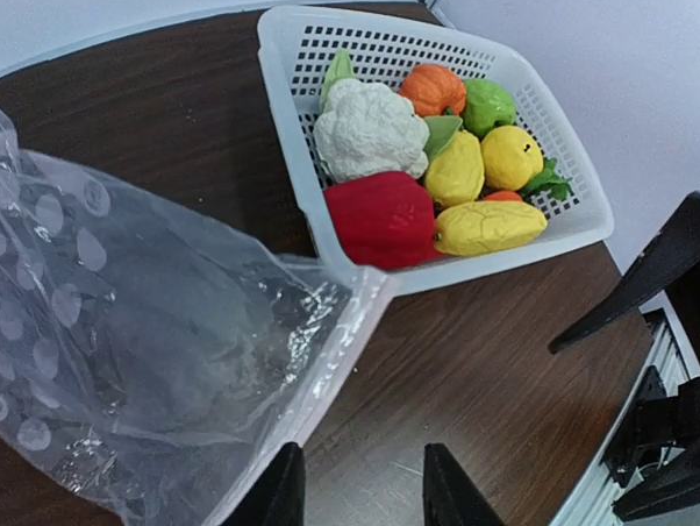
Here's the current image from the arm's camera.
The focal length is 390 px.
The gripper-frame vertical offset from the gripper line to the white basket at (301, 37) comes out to 13.9 cm up.
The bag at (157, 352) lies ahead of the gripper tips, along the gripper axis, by 12.0 cm.
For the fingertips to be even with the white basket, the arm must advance 30.4 cm.
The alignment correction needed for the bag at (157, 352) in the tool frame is 13.6 cm left and 6.4 cm down.
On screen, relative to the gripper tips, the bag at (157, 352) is higher.
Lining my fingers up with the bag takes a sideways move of 13.6 cm left.
